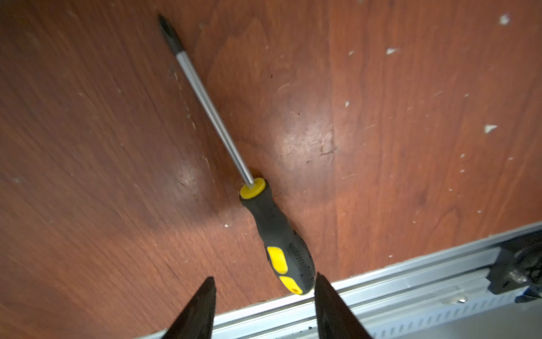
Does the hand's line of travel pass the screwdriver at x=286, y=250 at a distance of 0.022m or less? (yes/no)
Yes.

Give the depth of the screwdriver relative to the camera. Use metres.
~0.110m.

